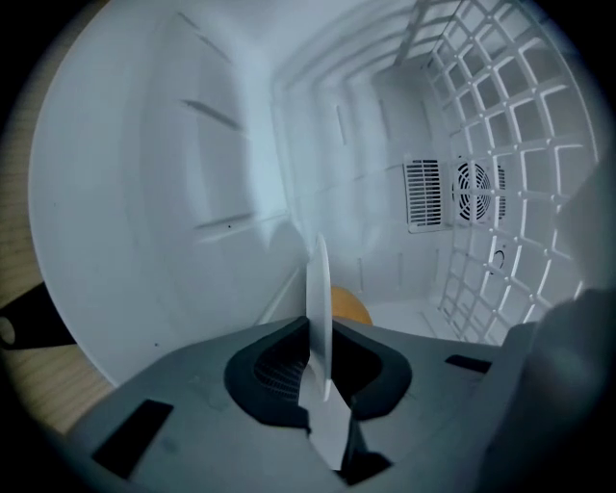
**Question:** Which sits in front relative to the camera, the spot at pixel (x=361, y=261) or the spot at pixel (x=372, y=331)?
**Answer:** the spot at pixel (x=372, y=331)

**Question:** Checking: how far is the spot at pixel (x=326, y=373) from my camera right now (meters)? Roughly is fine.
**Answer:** 0.08 meters

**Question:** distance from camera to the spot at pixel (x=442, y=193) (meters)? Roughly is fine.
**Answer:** 0.15 meters

